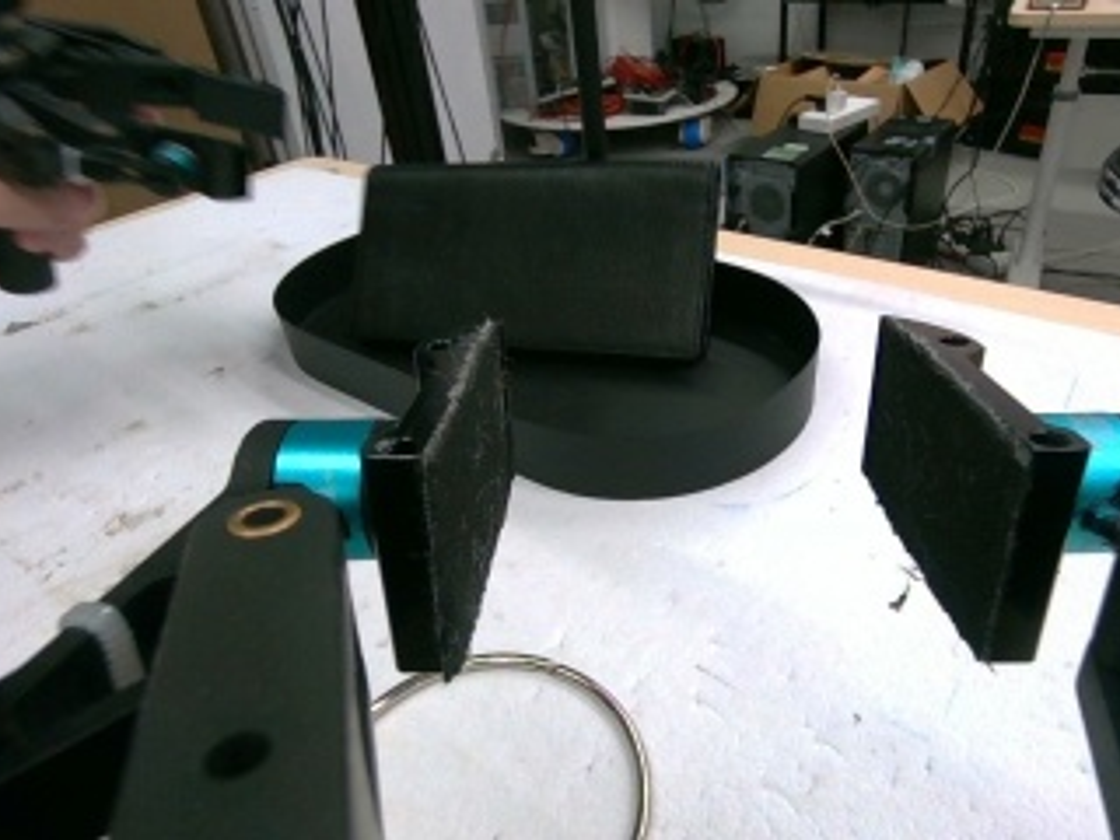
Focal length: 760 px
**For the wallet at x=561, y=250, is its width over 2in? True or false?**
True.

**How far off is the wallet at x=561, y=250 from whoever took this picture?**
The wallet at x=561, y=250 sits about 362mm away.

